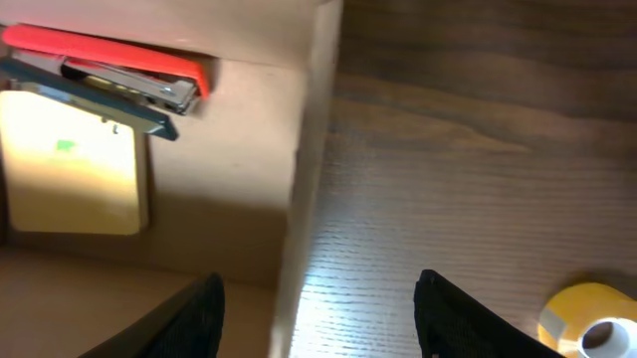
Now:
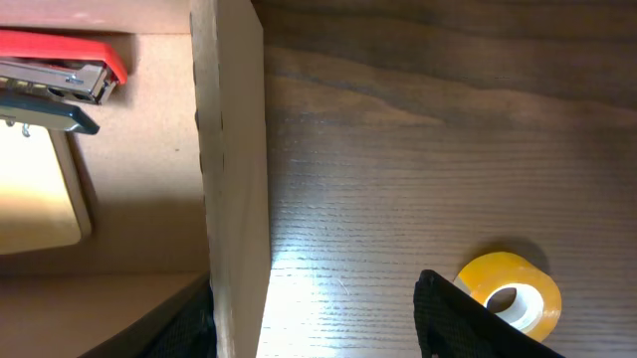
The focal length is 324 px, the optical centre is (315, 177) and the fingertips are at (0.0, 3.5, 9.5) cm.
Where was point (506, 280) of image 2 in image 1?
[602, 313]
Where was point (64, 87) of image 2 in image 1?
[158, 96]
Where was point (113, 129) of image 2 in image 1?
[186, 138]
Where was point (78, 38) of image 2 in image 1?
[175, 56]
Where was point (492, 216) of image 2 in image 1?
[583, 245]
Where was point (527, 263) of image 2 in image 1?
[624, 296]
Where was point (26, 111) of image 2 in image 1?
[124, 114]
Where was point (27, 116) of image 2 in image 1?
[121, 117]
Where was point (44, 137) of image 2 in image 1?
[128, 136]
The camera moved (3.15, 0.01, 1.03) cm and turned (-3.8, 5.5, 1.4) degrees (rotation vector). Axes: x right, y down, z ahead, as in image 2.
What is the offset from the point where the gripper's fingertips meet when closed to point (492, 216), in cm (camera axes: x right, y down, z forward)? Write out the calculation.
Match in image 1: (583, 245)
Lens distortion: small
Without the rotation = (583, 245) rotated by (3.8, -5.5, -1.4) degrees = (533, 213)
Disparity in x = 533 - 492 = 41 px
Pixels from centre = 533 - 315 = 218 px
Depth = (focal length * move right - pixels from centre * move ahead) / disparity = (324 * 3.15 - 218 * 1.03) / 41 = (1020.6 - 224.54) / 41 = 796.06 / 41 = 19.4 cm
Right of the camera = (x - centre x) * depth / focal length = (492 - 315) * 19.4 / 324 = 10.6 cm
Down from the camera = (y - centre y) * depth / focal length = (216 - 177) * 19.4 / 324 = 2.3 cm
From the fingertips = (right, down, depth) - fingertips = (10.6, 2.3, 19.4) - (0.0, 3.5, 9.5) = (10.6, -1.2, 9.9) cm
Would the fingertips close on that exact spot? no
